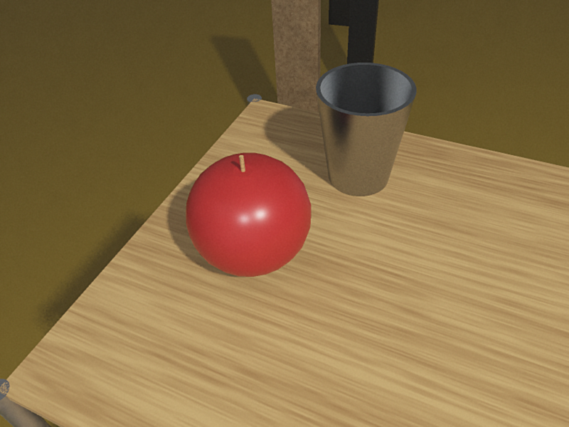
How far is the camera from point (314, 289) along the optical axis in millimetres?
309

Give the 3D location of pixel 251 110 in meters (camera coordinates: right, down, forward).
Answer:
(-0.030, -0.093, 0.450)

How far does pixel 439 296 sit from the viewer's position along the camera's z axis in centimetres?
30.2

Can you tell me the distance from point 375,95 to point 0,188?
2.292 meters

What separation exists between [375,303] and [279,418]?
89 millimetres

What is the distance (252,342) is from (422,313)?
0.333ft

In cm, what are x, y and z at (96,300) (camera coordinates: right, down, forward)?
(-11.7, 5.4, 31.1)

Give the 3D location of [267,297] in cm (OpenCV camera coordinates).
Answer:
(-1.0, 5.2, 30.6)

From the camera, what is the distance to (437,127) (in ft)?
7.874

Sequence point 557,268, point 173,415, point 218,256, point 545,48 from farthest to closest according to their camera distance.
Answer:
point 545,48
point 557,268
point 218,256
point 173,415

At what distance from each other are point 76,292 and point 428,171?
169.2 centimetres

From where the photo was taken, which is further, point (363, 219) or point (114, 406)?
point (363, 219)

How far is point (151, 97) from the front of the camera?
106.42 inches

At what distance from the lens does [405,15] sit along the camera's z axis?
3269mm

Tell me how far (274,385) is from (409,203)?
16.5 cm

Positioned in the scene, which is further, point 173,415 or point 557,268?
point 557,268

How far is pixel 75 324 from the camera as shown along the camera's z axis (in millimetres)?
299

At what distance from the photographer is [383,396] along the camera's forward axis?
0.852ft

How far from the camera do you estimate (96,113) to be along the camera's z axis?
8.578 ft

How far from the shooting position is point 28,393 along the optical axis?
26.9 centimetres

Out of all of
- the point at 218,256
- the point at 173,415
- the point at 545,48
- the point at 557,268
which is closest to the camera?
the point at 173,415

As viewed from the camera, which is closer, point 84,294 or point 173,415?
point 173,415

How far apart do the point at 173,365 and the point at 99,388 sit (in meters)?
0.040
